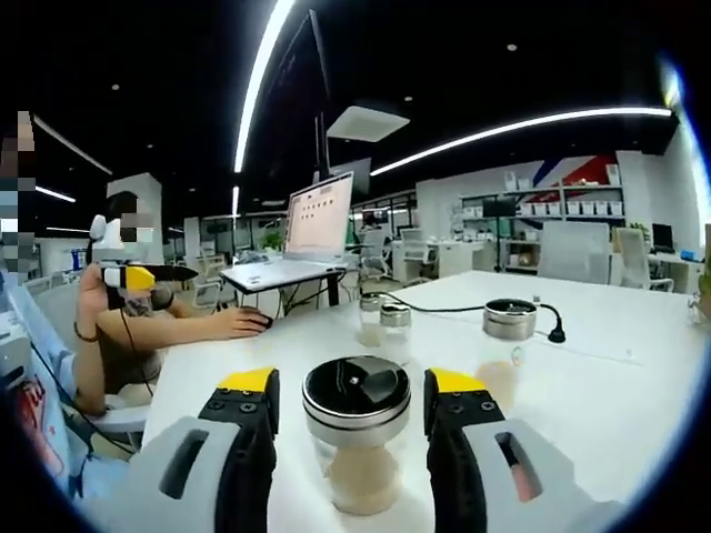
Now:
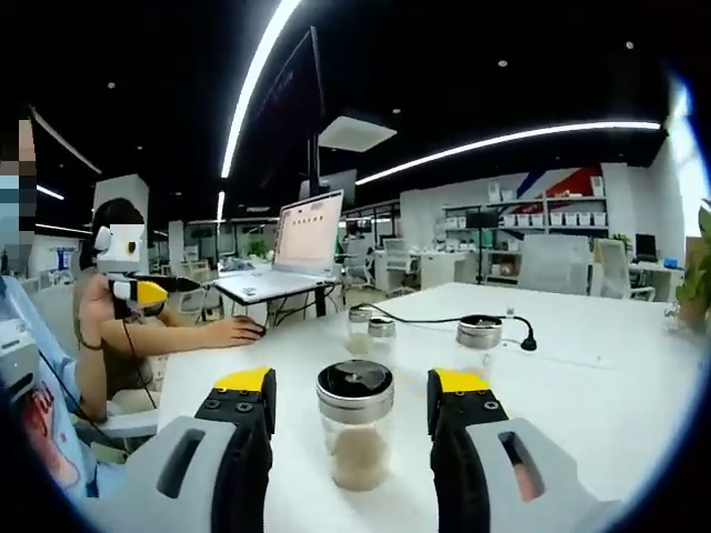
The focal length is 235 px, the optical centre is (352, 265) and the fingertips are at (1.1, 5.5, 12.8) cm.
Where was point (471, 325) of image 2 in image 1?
[500, 312]
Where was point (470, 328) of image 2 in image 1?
[499, 314]
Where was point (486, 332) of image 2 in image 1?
[517, 320]
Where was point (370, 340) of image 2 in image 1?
[382, 330]
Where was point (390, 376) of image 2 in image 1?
[404, 377]
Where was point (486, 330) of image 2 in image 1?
[517, 317]
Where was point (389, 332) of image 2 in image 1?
[403, 321]
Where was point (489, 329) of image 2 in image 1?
[521, 316]
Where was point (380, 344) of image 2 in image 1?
[394, 335]
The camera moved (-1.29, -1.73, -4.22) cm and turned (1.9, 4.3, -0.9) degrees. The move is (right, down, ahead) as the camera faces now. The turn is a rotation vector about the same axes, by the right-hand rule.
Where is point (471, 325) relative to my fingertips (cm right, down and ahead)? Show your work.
Match in image 1: (500, 312)
Lens distortion: too large to triangulate
Depth: about 22.6 cm
Right of the camera: about 12.9 cm
Down from the camera: about 6.6 cm
From the fingertips = (right, down, depth) - fingertips = (12.9, 6.6, 22.6) - (1.1, 5.5, 12.8) = (11.8, 1.1, 9.8) cm
Between the fingers? no
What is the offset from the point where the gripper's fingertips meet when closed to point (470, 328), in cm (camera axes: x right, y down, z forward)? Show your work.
Match in image 1: (499, 314)
Lens distortion: too large to triangulate
Depth: about 22.4 cm
Right of the camera: about 12.6 cm
Down from the camera: about 6.7 cm
From the fingertips = (right, down, depth) - fingertips = (12.6, 6.7, 22.4) - (1.1, 5.5, 12.8) = (11.5, 1.2, 9.6) cm
Between the fingers? no
